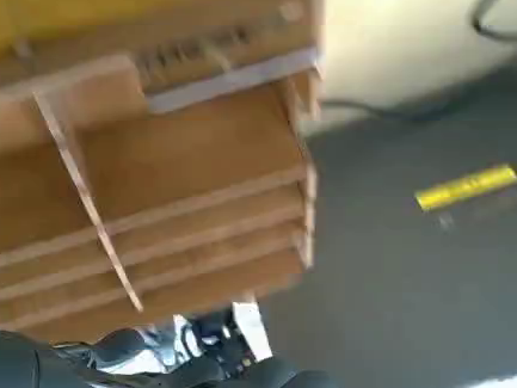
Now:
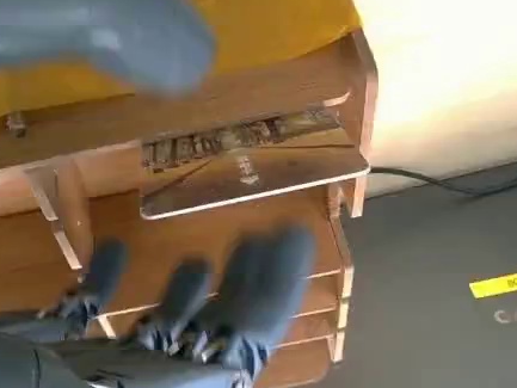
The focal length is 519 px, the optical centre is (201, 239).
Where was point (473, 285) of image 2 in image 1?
[418, 196]
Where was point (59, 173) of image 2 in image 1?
[58, 99]
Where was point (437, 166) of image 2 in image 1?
[382, 97]
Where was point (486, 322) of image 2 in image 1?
[432, 227]
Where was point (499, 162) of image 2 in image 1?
[435, 89]
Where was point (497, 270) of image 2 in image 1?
[437, 178]
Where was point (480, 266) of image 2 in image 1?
[423, 177]
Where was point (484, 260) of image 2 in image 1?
[426, 172]
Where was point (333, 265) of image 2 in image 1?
[299, 167]
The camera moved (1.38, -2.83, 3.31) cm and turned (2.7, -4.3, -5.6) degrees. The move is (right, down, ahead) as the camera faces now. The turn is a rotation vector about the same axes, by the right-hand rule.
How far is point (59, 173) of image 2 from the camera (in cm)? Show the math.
Same point in image 1: (58, 99)
Lens distortion: small
Corrected for the turn = (58, 99) rotated by (-2.7, 4.3, 5.6) degrees = (113, 116)
Parallax in y = 116 − 173 = -57 px
Pixels from centre = 116 − 239 = -123 px
Depth = (focal length × move down − pixels from centre × move ahead) / parallax = (519 × (-2.83) − (-123) × 3.31) / (-57) = (-1468.77 − (-407.13)) / (-57) = -1061.64 / (-57) = 18.6 cm
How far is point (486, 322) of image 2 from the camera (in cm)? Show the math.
Same point in image 1: (432, 227)
Lens distortion: small
Corrected for the turn = (432, 227) rotated by (-2.7, 4.3, 5.6) degrees = (479, 277)
Parallax in y = 277 − 322 = -45 px
Pixels from centre = 277 − 239 = 38 px
Depth = (focal length × move down − pixels from centre × move ahead) / parallax = (519 × (-2.83) − 38 × 3.31) / (-45) = (-1468.77 − 125.78) / (-45) = -1594.55 / (-45) = 35.4 cm
